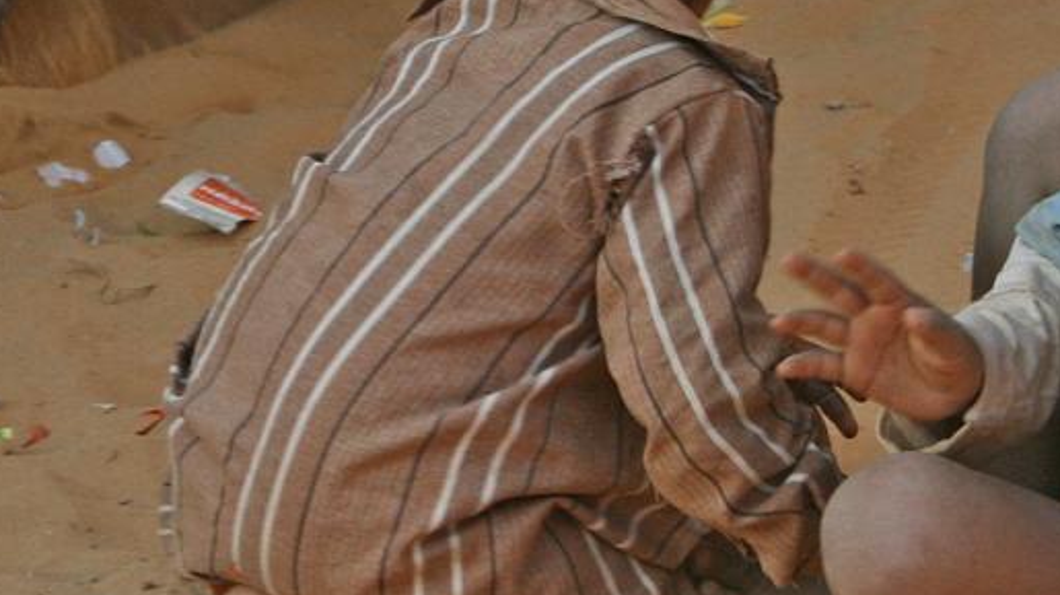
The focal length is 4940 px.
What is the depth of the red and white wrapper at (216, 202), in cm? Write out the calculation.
Endpoints: (174, 184), (258, 221)
Actual size: about 15.0 cm
Size in the image = sqrt((258 - 174)^2 + (221 - 184)^2) = 92 px
Distance from the camera = focal length * actual size / size in the image = 4940 * 15.0 / 92 = 805.4 cm
